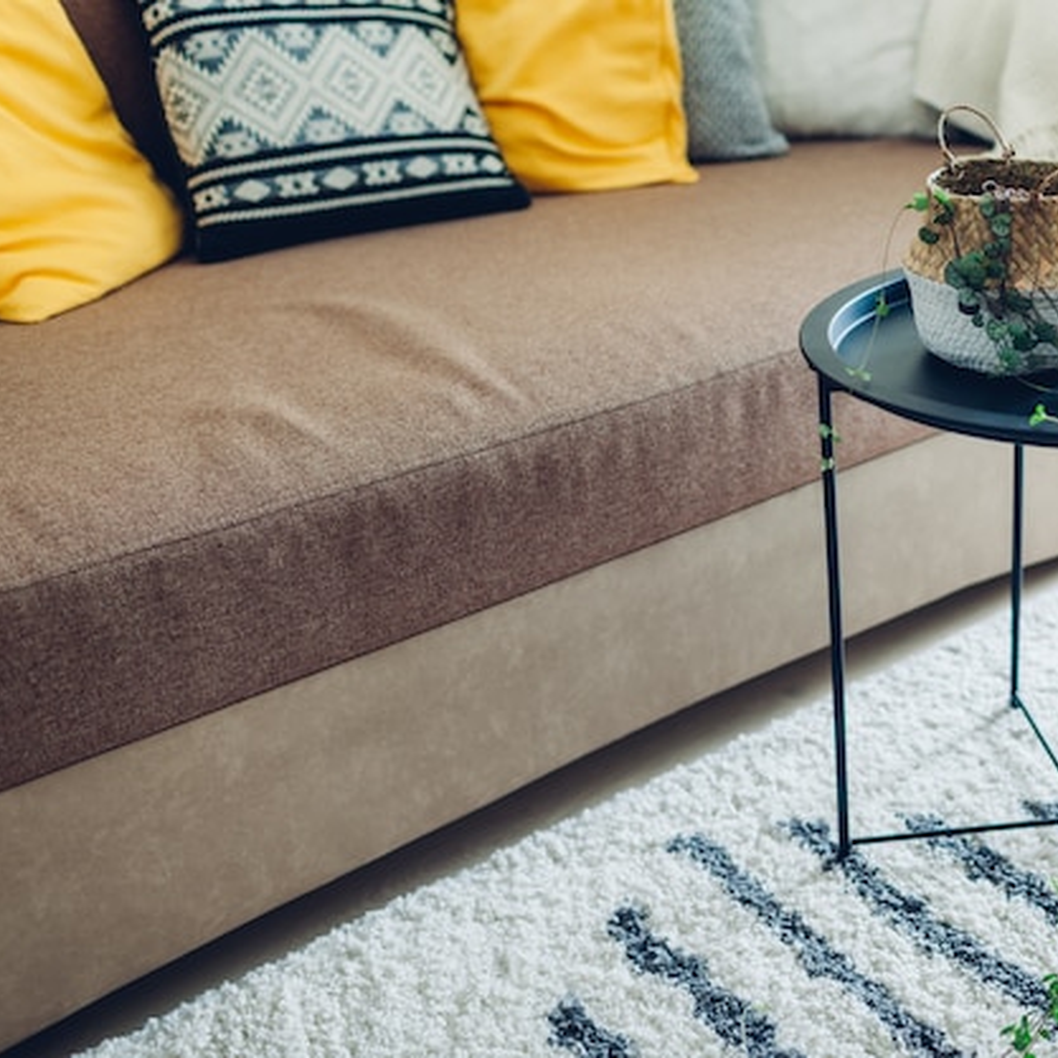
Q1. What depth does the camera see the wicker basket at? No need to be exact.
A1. about 1.8 metres

